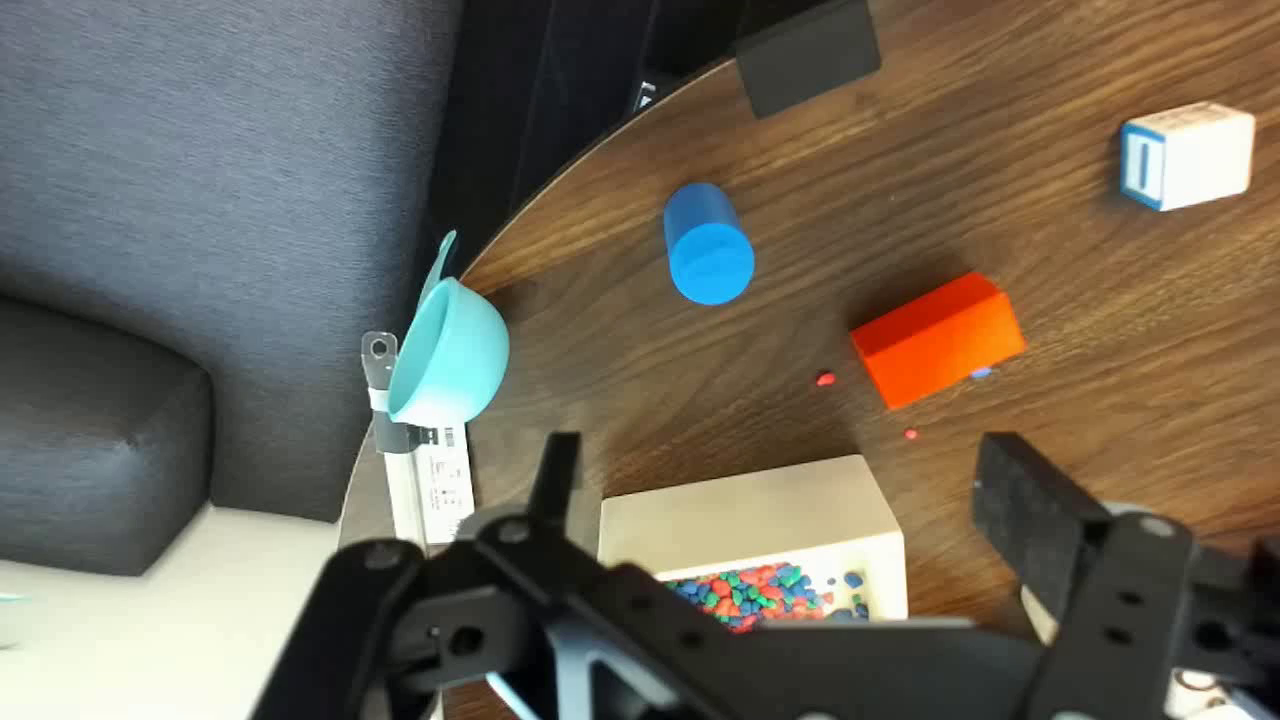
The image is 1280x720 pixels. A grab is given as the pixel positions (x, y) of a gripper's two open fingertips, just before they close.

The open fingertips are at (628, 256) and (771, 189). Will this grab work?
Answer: Yes

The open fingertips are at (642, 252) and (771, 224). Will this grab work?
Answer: Yes

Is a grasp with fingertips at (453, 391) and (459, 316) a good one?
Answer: No

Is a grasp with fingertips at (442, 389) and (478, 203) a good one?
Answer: No

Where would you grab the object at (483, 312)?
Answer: [[355, 355], [532, 367]]

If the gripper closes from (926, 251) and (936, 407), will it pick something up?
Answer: Yes

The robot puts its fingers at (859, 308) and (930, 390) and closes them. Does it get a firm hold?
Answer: Yes

